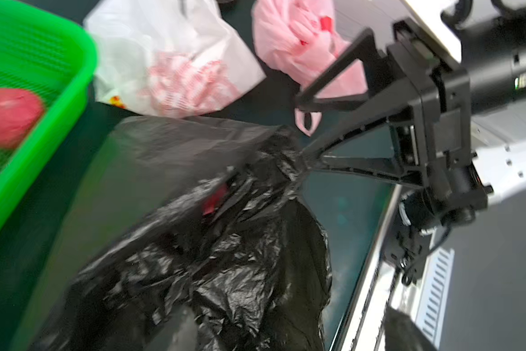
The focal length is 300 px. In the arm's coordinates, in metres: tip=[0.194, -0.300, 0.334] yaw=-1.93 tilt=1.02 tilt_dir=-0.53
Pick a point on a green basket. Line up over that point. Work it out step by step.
Green basket: at (81, 48)
Where the gripper would land: (221, 342)
Gap right in the image ≈ -0.219 m
Gap up in the image ≈ 0.309 m
Image right, in the arm's axes = (cos(yaw), sin(yaw)) = (cos(-1.93), sin(-1.93)) = (-0.352, -0.936)
Image up, in the arm's axes = (-sin(yaw), cos(yaw)) = (0.936, -0.352)
Move = gap right × image right + gap up × image up = -0.219 × (-0.352, -0.936) + 0.309 × (0.936, -0.352) = (0.366, 0.096) m
Target = tip + move = (0.194, -0.300) + (0.366, 0.096) = (0.560, -0.204) m
Distance to move = √(0.366² + 0.096²) = 0.378 m
Lined up to begin with (within 0.02 m)? 0.378 ≥ 0.02, so no
